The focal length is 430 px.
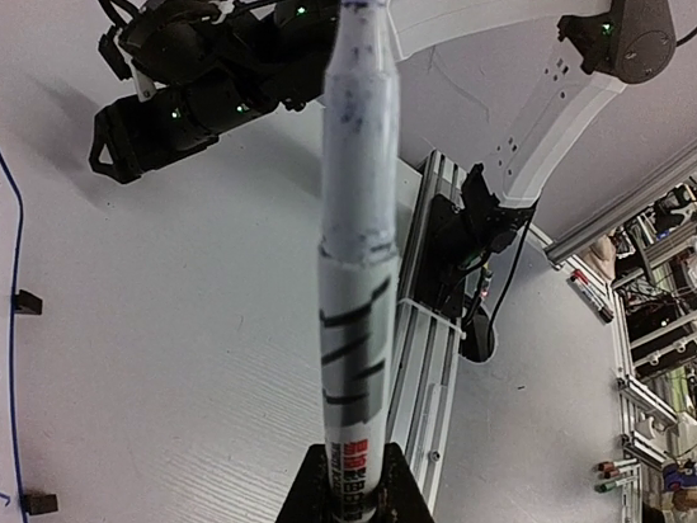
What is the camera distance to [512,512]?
429 millimetres

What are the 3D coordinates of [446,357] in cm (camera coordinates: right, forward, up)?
(11.5, 49.4, -11.4)

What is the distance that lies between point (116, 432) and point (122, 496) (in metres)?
0.05

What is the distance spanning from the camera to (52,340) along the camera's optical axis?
0.29 metres

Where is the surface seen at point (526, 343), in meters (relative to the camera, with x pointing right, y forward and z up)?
(0.260, 0.592, -0.122)

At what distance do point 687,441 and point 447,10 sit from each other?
0.98 meters

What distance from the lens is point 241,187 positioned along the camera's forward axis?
47.2 cm

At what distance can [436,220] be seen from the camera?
60.0 centimetres

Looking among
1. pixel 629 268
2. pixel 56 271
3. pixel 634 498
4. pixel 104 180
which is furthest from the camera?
pixel 629 268

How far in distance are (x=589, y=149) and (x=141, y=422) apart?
0.70 m

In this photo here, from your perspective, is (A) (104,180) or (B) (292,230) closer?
(A) (104,180)

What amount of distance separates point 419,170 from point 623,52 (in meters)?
0.45

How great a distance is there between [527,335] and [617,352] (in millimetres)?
317

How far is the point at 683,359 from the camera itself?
1.88 meters

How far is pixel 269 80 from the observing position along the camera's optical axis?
26.2 cm

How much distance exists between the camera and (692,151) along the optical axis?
52.6cm

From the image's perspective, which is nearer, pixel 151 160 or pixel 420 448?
pixel 151 160

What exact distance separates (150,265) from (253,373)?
0.14 meters

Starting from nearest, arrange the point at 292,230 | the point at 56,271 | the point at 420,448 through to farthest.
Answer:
the point at 56,271, the point at 420,448, the point at 292,230

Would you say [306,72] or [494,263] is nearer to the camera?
[306,72]

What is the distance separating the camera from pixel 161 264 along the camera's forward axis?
1.240 feet

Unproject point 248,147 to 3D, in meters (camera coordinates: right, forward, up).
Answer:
(-0.123, 0.506, 0.138)

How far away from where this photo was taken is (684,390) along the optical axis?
9.007 feet
